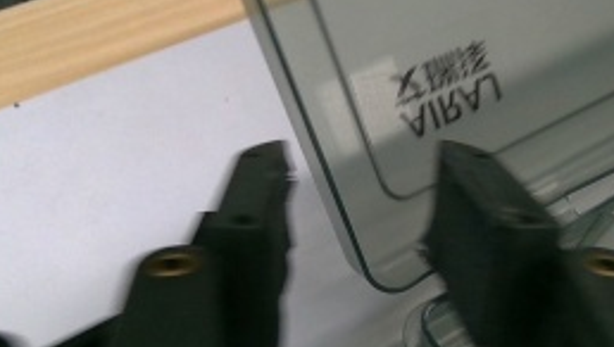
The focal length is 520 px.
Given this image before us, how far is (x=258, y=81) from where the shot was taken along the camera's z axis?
7.68 inches

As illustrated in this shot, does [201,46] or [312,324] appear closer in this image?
[312,324]

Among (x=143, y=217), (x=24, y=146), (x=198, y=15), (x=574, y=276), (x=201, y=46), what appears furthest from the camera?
(x=198, y=15)

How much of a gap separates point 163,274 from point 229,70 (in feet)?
0.456

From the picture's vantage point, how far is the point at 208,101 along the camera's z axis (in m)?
0.190

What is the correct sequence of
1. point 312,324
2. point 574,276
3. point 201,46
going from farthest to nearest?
point 201,46
point 312,324
point 574,276

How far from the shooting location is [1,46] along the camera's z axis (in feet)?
0.820

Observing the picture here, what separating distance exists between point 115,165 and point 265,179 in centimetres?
10.9

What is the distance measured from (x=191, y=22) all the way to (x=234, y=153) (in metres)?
0.107

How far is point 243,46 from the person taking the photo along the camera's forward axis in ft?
0.680

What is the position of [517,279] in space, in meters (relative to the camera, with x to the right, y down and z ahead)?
(0.031, 0.015, 0.073)

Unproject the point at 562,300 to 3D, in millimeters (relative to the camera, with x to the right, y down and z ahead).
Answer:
(35, 17, 69)

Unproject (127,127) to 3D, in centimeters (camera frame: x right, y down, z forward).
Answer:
(-6.3, -1.6, 18.6)

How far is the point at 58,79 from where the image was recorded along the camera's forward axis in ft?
0.768

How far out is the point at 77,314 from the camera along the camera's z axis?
0.474 ft

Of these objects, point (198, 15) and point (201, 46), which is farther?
point (198, 15)

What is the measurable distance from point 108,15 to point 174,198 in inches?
5.47

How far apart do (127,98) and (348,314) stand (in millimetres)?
116

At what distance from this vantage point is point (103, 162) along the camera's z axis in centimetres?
17.6

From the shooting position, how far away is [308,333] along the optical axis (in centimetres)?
13.6

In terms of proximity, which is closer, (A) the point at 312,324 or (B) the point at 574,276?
(B) the point at 574,276

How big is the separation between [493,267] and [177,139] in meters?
0.131

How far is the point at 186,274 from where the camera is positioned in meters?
0.071
